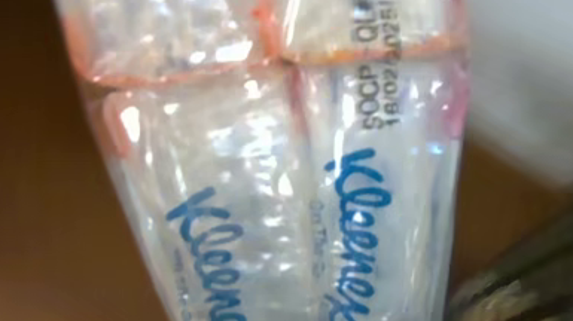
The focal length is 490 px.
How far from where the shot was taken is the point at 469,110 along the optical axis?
55.8 centimetres

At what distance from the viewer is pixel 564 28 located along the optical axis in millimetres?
429

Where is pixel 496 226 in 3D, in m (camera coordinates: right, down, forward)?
(0.227, 0.071, 0.500)

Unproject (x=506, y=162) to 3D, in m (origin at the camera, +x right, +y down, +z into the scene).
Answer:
(0.258, 0.002, 0.544)

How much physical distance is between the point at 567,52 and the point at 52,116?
492 millimetres

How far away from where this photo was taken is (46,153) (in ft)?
1.49

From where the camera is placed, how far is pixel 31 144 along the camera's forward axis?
1.500 ft

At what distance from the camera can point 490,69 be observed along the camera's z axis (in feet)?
1.65

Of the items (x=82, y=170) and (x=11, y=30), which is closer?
(x=82, y=170)

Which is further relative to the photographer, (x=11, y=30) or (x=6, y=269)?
(x=11, y=30)

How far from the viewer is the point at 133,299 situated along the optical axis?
1.340 feet

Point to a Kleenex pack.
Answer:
(287, 207)

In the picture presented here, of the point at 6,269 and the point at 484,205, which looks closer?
the point at 6,269

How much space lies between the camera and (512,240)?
49.4cm

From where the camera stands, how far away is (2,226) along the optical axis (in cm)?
41.9

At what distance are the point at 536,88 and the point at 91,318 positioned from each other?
47.4cm

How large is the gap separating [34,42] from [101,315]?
28.5 cm

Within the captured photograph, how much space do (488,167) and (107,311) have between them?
1.366 feet
